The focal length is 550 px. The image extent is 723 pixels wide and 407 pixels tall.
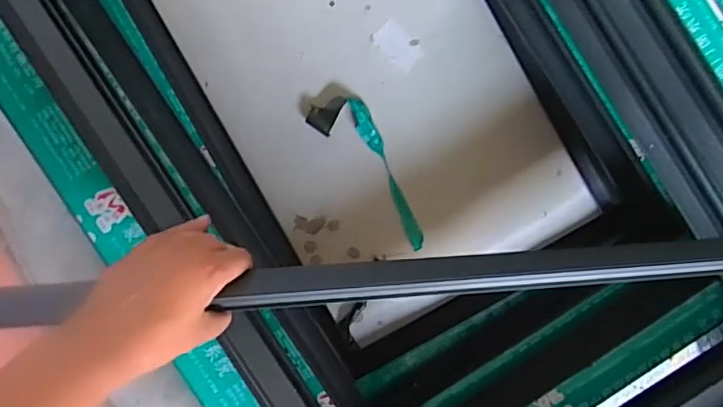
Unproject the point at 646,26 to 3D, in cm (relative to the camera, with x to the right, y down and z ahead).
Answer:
(27.4, -17.0, 51.1)

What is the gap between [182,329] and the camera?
0.384 metres

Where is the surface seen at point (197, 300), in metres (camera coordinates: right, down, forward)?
(-0.112, 0.066, 0.390)

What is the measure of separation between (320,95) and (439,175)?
22.7cm

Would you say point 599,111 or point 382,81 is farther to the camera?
point 382,81

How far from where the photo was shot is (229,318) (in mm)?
441

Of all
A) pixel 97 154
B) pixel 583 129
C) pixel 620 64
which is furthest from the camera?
pixel 583 129

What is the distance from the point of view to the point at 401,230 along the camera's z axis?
0.878m

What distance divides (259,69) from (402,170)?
275 mm

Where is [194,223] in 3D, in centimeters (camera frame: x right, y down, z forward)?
(-13.8, 1.6, 46.8)

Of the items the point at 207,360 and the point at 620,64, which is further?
the point at 620,64

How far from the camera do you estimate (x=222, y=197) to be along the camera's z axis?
2.270ft

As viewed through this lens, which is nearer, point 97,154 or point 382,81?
point 97,154

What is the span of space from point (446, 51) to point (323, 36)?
19.5 cm

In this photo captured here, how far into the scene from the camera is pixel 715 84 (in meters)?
0.472

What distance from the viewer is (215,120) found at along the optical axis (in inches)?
32.43

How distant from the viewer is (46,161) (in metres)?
0.490

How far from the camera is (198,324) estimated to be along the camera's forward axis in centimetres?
40.0

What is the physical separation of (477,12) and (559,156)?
0.261 m

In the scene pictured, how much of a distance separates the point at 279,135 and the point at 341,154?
0.337ft

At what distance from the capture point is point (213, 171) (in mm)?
722

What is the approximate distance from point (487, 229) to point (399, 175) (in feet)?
0.547

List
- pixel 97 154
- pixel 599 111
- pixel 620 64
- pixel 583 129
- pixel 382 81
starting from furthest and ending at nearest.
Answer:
pixel 382 81
pixel 583 129
pixel 599 111
pixel 620 64
pixel 97 154
